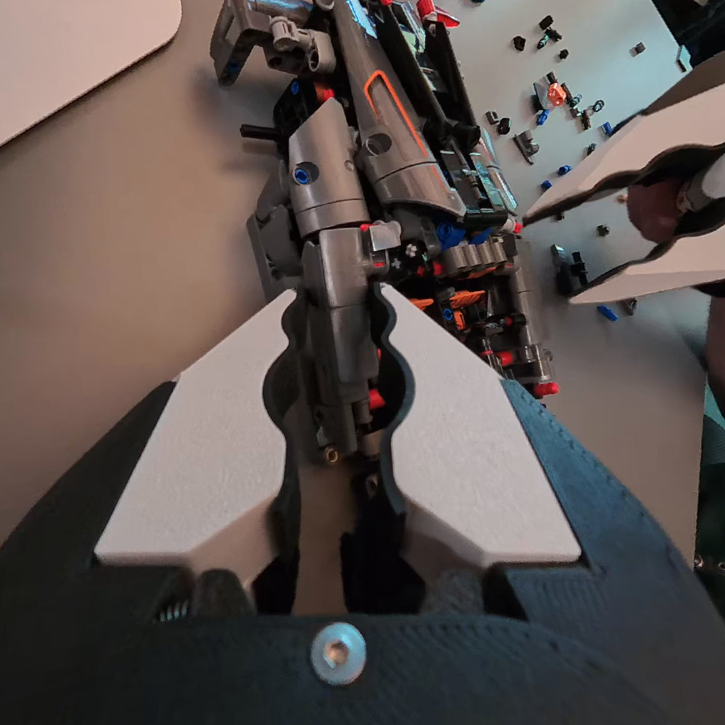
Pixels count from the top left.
What's farther from the viewpoint: the spot at (x=414, y=277) or the spot at (x=487, y=415)?
Answer:
the spot at (x=414, y=277)
Give me the range from the camera to the spot at (x=650, y=193).
Answer:
around 26.4 cm
How far into the scene is the spot at (x=141, y=488), counting from the camera?
Answer:
around 7.1 cm
Given 2.8 cm, is the spot at (x=486, y=556) nearer the camera than that? (yes/no)
Answer:
no
Next: the spot at (x=219, y=273) or the spot at (x=592, y=21), which is closer to the camera?
Answer:
the spot at (x=219, y=273)
How much distance lies between the spot at (x=487, y=415) and the spot at (x=219, y=273), point to point?
Answer:
around 12.2 cm
In three-dimensional space, how far apart are the spot at (x=592, y=21) and the spot at (x=486, y=556)?
Answer:
around 55.2 cm
